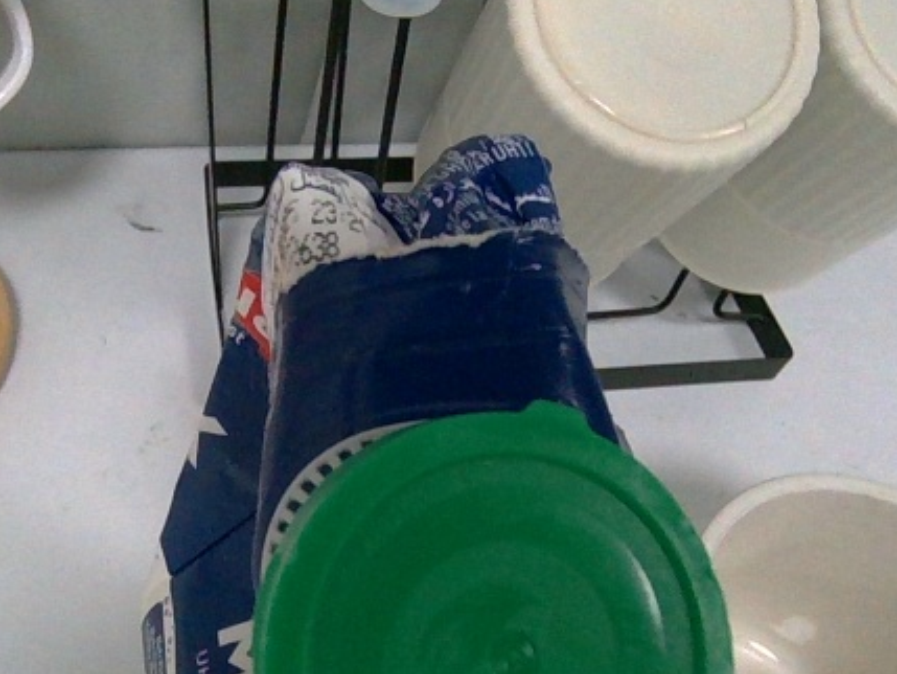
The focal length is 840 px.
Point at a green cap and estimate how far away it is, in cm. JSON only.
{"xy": [492, 643], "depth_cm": 5.8}
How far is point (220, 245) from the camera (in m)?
0.35
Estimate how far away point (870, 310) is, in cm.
37.2
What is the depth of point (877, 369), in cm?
35.2
